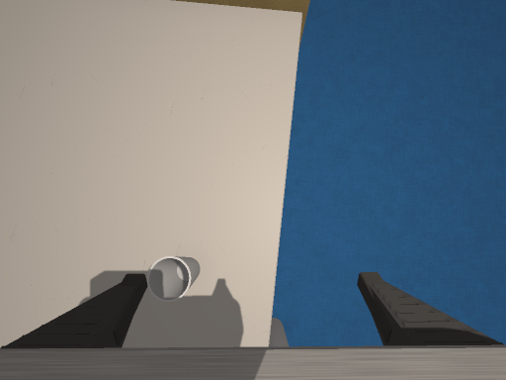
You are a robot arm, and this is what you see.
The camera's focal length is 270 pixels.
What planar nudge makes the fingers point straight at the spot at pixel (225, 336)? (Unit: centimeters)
4.8 left and 36.1 down
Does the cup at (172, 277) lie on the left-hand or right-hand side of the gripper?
left
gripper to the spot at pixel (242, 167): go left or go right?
left
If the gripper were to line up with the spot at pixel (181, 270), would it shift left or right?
left
